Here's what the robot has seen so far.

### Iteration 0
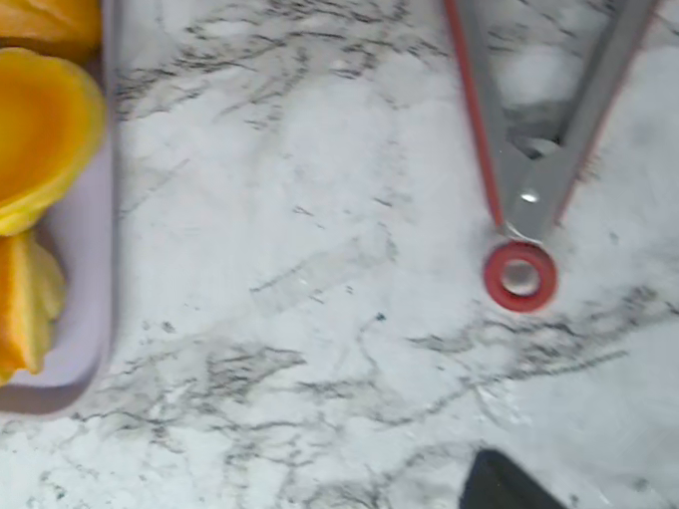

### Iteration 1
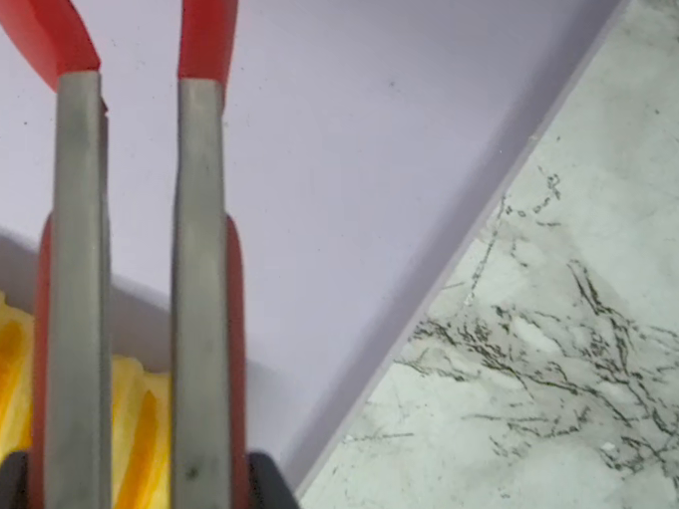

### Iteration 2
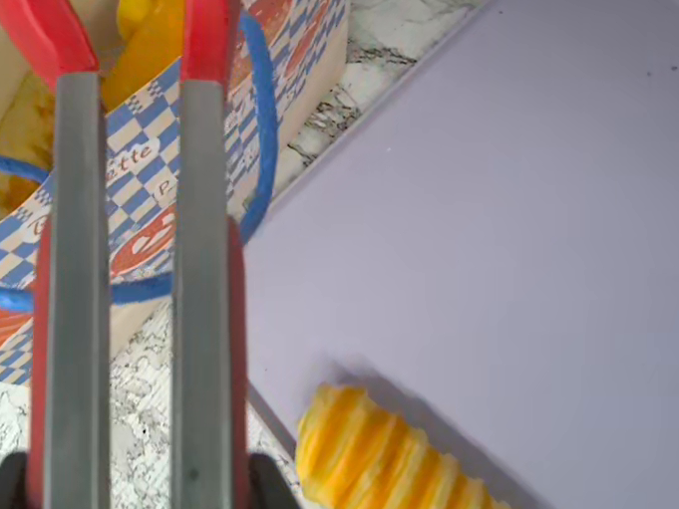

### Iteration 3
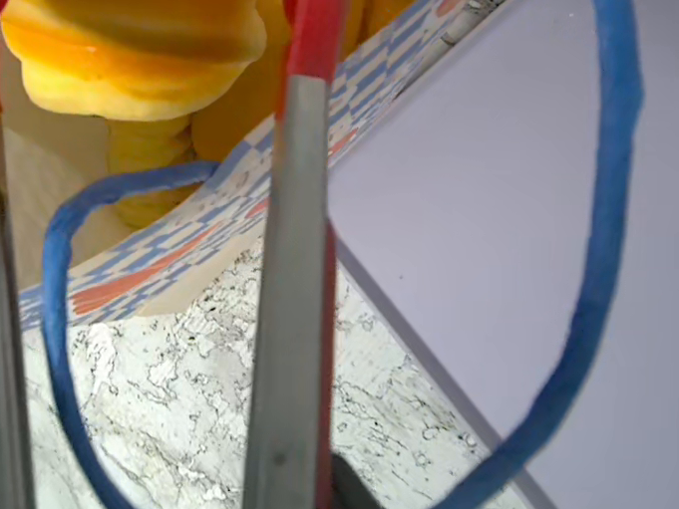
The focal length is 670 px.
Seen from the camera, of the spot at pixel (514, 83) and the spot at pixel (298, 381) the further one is the spot at pixel (514, 83).
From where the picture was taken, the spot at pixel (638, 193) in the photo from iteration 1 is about 27.3 cm away.
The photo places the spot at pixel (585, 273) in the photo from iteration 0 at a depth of 28.1 cm.
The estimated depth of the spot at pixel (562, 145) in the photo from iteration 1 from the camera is 26.1 cm.
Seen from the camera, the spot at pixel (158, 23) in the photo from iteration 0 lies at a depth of 27.0 cm.
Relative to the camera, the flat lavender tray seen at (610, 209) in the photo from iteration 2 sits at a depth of 47.5 cm.
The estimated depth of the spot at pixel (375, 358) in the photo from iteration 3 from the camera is 40.0 cm.
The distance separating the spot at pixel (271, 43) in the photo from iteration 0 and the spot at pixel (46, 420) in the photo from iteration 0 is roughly 18.1 cm.
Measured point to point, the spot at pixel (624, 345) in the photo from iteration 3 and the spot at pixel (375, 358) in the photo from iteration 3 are 11.5 cm apart.
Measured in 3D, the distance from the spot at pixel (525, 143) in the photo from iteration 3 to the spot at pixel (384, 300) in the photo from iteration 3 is 10.7 cm.
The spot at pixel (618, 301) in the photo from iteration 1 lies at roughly 28.2 cm from the camera.
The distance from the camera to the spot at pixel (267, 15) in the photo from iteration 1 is 21.6 cm.
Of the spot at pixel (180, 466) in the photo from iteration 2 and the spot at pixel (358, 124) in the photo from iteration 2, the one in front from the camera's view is the spot at pixel (180, 466) in the photo from iteration 2.
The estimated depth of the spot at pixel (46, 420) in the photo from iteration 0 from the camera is 28.7 cm.
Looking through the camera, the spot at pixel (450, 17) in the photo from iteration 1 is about 23.4 cm away.
